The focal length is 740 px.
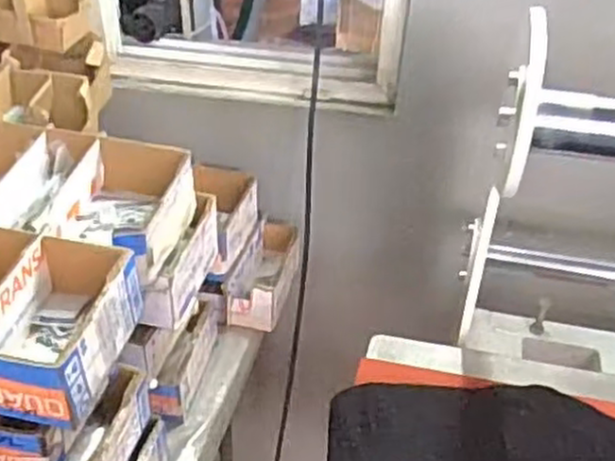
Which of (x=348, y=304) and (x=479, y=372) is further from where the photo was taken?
(x=348, y=304)

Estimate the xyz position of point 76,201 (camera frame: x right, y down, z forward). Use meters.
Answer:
(-0.249, -0.030, 0.792)

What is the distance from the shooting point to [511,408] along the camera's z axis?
725 millimetres

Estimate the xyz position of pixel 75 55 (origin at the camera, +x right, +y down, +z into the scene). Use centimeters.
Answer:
(-31.0, -23.0, 99.7)

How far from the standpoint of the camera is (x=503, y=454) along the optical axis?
27.07 inches

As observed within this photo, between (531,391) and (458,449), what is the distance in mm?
101

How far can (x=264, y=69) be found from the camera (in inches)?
42.29

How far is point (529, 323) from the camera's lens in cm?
105.2

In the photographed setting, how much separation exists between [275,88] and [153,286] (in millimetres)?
415

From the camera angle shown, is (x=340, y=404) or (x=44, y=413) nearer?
(x=44, y=413)

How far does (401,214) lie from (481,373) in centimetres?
32.5

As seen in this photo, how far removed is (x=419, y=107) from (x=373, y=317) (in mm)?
326

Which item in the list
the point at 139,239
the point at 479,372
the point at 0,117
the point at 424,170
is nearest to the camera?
the point at 139,239

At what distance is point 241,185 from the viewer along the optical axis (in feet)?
3.470

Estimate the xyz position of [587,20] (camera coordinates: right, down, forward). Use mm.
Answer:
(320, -238, 911)

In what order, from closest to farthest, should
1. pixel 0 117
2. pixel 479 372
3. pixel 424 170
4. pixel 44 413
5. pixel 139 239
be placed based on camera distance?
pixel 44 413, pixel 139 239, pixel 479 372, pixel 0 117, pixel 424 170

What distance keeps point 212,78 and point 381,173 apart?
10.91 inches

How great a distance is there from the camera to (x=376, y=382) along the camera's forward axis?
79.1cm

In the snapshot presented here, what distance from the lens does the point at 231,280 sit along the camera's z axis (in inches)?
40.18

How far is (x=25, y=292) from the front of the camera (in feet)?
2.123

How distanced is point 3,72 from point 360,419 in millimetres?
613

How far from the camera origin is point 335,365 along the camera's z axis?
3.819 feet

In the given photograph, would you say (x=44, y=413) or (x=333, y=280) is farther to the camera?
(x=333, y=280)
